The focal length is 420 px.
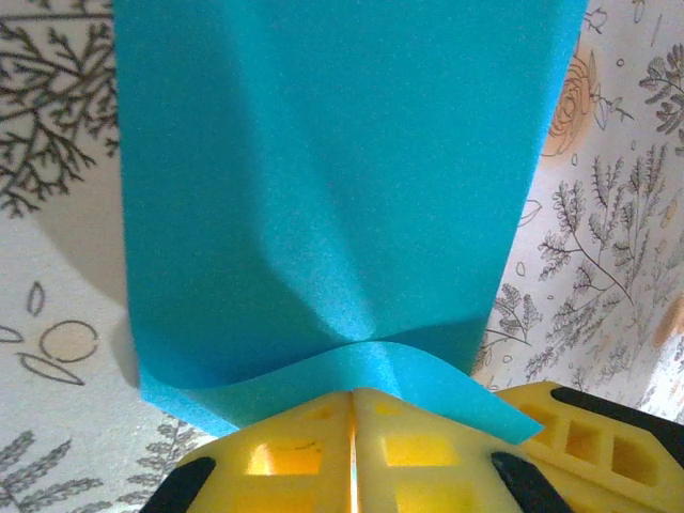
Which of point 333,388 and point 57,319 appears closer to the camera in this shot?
point 57,319

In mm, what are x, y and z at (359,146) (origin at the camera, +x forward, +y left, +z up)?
(81, -3, 21)

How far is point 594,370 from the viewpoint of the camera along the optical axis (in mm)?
210

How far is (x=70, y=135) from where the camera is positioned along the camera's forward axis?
5.4 cm

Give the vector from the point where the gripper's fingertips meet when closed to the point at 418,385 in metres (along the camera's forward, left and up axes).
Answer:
(0.021, -0.018, -0.001)

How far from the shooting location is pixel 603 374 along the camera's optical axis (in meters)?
0.22

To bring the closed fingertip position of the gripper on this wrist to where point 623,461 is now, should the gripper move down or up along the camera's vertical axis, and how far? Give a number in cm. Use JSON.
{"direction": "down", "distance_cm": 2.0}

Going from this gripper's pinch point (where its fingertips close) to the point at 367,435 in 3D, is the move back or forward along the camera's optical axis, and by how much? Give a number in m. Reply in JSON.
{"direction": "back", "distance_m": 0.024}

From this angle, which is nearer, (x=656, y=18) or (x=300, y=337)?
(x=300, y=337)

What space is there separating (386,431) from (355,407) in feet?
0.04

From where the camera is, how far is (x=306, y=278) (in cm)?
8.4

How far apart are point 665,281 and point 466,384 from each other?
17.6 centimetres

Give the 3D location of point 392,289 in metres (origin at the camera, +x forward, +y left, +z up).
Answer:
(0.100, -0.011, -0.008)

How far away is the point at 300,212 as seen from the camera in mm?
78

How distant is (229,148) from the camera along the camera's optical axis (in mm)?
66

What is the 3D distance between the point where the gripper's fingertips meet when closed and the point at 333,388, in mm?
7

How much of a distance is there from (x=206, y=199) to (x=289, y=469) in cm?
4.9

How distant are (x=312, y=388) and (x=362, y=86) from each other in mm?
64

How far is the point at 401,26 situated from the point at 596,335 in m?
0.18

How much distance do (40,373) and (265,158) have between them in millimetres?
48

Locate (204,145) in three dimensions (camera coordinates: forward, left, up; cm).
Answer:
(6.4, 2.2, 1.7)

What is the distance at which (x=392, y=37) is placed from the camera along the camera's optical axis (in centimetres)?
7.5

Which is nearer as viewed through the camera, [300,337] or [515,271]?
[300,337]

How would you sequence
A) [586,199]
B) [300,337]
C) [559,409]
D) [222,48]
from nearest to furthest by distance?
[222,48]
[300,337]
[559,409]
[586,199]

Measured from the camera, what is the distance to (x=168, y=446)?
8.0 centimetres

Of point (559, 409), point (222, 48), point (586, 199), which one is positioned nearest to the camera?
point (222, 48)

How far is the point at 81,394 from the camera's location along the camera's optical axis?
6.7 cm
